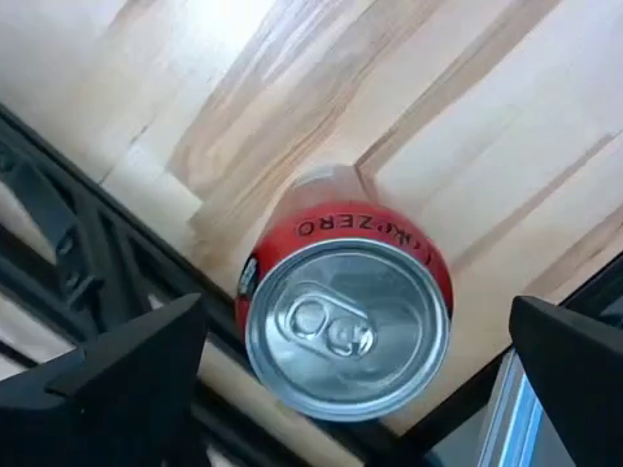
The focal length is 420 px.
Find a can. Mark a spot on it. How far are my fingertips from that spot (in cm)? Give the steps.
Where the fingertips would meet: at (358, 310), depth ≈ 11.0 cm
Can: at (345, 299), depth ≈ 11.2 cm
Ahead = object depth - fingertip depth = 11.2 - 11.0 = 0.2 cm
Right of the fingertips ≈ -0.3 cm
Down from the fingertips ≈ -0.3 cm
Straight-line distance = √(ahead² + right² + down²) = √(0.2² + (-0.3)² + (-0.3)²) = 0.5 cm
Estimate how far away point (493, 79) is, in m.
0.209
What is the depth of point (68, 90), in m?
0.215
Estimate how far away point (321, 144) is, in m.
0.221
